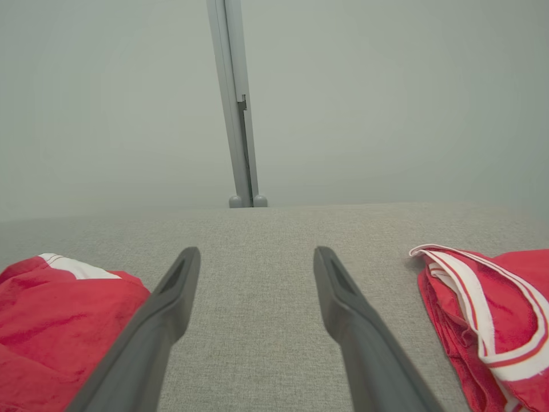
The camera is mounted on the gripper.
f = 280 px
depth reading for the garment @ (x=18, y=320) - 20.6 cm
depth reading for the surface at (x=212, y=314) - 26.3 cm
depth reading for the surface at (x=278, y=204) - 82.9 cm
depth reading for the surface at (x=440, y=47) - 63.3 cm
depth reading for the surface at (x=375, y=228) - 39.6 cm
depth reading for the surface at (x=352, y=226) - 40.2 cm
